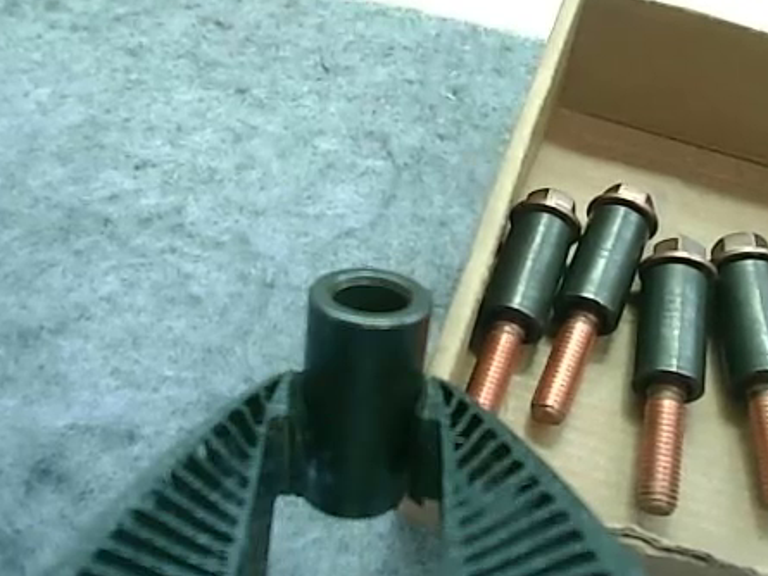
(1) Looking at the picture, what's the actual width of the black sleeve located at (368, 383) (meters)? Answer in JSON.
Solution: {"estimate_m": 0.018}
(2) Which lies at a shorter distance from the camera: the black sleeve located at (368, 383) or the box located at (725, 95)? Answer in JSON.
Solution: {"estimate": "black sleeve"}
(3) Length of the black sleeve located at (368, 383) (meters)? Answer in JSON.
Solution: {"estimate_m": 0.039}
